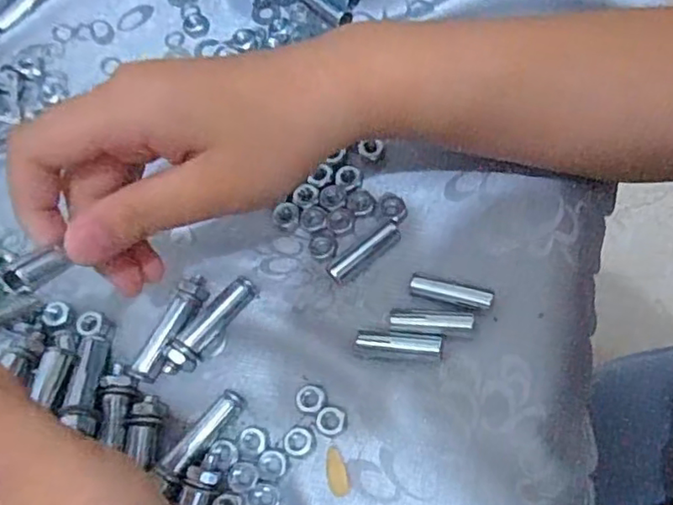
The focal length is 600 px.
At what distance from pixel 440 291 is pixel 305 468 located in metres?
0.099

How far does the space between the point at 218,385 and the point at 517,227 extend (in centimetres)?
16.2

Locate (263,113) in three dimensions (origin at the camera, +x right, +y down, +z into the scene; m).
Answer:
(-0.025, -0.050, 0.233)

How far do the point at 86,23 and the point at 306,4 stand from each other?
5.23 inches

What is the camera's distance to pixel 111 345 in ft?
0.991

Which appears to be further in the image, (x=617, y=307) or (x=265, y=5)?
(x=617, y=307)

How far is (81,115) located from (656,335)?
40.66 inches

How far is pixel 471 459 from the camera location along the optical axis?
0.248m

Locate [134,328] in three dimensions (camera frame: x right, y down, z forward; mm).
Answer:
(-95, 39, 305)

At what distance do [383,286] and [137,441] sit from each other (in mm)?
130

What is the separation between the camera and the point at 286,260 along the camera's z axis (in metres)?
0.305

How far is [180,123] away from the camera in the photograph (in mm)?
223

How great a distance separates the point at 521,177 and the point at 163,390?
0.201 meters

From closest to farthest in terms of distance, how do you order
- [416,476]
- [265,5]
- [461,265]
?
[416,476] < [461,265] < [265,5]

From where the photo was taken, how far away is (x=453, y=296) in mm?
270

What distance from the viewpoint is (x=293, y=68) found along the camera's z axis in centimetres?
24.2

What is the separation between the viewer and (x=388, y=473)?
25.1 cm

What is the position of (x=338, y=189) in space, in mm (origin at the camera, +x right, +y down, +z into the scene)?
(3, -31, 311)

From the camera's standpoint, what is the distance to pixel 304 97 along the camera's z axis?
0.237 m

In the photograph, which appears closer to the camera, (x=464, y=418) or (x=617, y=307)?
(x=464, y=418)

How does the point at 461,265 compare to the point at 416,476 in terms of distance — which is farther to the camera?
the point at 461,265

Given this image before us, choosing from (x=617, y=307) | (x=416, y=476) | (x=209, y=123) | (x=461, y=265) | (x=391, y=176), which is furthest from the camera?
(x=617, y=307)

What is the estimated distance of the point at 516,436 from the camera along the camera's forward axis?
0.249 meters
